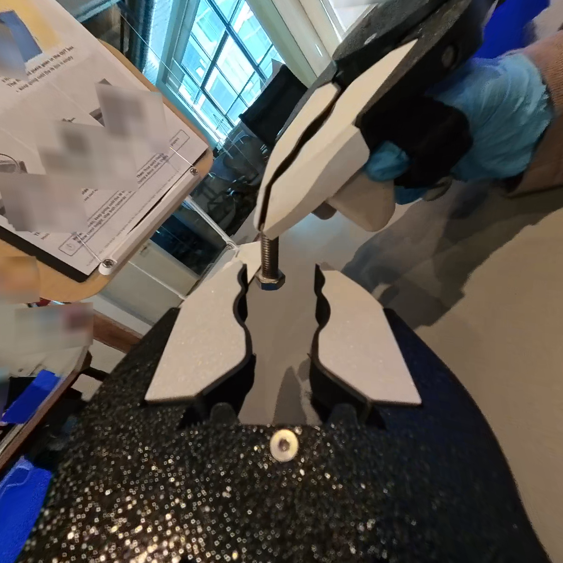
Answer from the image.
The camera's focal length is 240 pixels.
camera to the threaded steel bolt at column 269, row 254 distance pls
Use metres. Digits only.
0.124

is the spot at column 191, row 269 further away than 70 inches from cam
Yes.

